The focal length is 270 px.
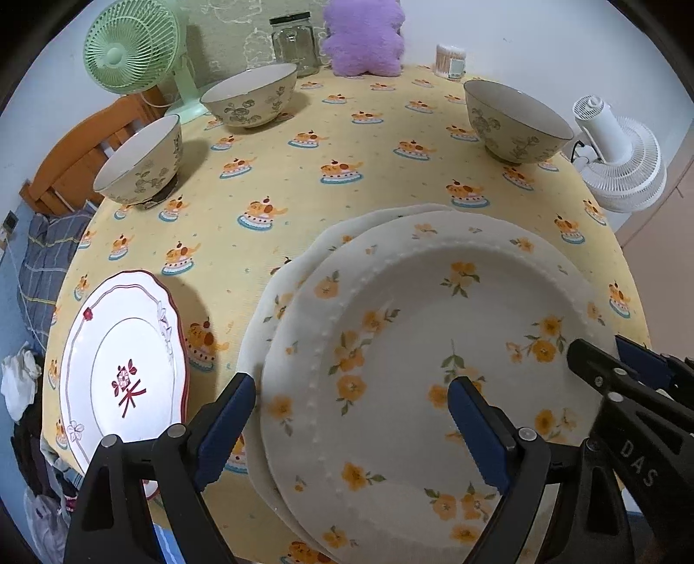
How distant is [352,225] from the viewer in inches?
5.93

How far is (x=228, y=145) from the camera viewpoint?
26.6 centimetres

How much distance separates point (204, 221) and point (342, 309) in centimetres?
17.5

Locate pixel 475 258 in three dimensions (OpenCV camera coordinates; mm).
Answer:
(70, -25, 137)

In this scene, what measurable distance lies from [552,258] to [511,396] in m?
0.09

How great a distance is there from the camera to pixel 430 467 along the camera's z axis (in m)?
0.12

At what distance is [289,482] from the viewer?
94mm

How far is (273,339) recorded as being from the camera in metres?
0.12

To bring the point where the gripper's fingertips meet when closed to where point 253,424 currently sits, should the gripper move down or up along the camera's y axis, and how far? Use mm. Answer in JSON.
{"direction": "down", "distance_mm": 21}

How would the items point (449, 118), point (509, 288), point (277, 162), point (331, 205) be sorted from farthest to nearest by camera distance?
point (449, 118) > point (277, 162) > point (331, 205) > point (509, 288)

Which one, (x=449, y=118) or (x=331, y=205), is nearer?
(x=331, y=205)

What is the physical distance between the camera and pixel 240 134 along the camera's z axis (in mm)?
276

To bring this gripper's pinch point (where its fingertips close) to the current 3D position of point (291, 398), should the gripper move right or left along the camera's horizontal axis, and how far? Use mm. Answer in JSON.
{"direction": "left", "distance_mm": 26}

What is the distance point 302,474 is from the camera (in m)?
0.10

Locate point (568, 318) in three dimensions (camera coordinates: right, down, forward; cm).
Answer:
(13.1, 0.9, 12.0)

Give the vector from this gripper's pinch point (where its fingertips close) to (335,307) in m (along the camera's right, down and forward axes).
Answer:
(-0.007, -0.033, -0.005)

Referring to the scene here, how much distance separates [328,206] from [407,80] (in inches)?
13.35

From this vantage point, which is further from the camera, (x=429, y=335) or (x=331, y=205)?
(x=331, y=205)

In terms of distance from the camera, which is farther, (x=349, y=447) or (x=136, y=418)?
(x=136, y=418)

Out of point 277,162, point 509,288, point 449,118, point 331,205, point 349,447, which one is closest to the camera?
point 349,447

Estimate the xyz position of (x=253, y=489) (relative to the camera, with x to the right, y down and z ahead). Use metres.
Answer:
(-0.058, 0.113, 0.125)

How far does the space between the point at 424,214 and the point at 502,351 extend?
0.305 ft

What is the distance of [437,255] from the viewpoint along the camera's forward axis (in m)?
0.14

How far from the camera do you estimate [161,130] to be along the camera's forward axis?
0.21 m

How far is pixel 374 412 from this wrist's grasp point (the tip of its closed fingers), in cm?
2.4

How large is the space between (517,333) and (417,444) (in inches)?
3.42

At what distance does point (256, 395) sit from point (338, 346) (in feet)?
0.15
